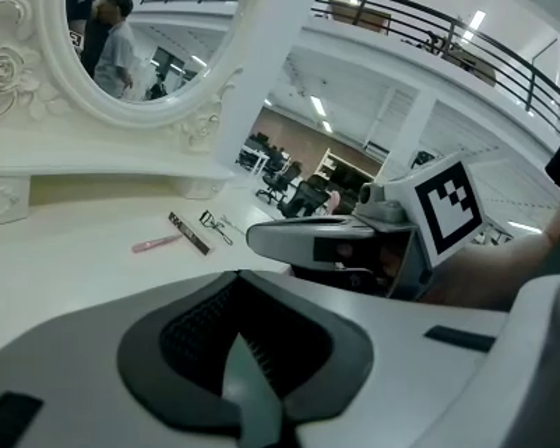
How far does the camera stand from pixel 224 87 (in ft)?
1.72

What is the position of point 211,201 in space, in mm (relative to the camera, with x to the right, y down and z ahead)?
(-208, -65, 623)

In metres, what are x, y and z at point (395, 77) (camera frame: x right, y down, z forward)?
(1.495, -1.644, 2.085)

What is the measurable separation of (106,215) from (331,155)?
487.3cm

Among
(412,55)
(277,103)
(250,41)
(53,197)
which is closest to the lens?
(53,197)

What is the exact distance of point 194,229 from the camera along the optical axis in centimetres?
41.9

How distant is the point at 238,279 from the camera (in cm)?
10.4

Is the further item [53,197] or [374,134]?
[374,134]

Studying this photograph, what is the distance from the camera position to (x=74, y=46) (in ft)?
0.52

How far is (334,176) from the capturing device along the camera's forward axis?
471.2cm

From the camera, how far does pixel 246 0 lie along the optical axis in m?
0.39

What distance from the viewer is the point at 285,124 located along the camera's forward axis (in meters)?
4.50

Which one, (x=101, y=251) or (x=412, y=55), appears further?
(x=412, y=55)

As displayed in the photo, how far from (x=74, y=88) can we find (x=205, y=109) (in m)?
0.37

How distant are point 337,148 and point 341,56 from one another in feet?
8.50

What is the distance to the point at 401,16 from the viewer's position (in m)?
1.95

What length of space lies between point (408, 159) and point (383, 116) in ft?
6.26

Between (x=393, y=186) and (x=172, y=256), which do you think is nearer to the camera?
(x=393, y=186)

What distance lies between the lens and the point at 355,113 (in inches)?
161.19

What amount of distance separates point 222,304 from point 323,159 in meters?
4.89

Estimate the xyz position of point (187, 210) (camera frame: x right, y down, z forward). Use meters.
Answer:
(-0.231, -0.029, 0.501)

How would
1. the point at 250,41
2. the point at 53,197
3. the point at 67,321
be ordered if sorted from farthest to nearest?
1. the point at 250,41
2. the point at 53,197
3. the point at 67,321

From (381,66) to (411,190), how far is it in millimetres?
2929
